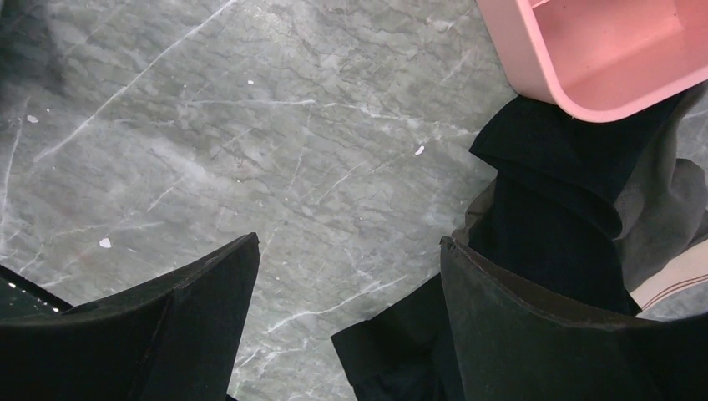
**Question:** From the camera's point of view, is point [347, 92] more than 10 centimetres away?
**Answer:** Yes

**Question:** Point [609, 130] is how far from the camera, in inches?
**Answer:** Point [609, 130] sits about 8.3 inches away.

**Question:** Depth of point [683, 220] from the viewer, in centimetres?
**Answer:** Somewhere near 23.5 centimetres.

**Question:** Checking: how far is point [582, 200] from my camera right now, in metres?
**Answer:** Approximately 0.209 metres.

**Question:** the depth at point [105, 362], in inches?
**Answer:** I'd estimate 2.4 inches.

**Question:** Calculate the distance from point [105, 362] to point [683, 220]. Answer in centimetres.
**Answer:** Approximately 31.0 centimetres.

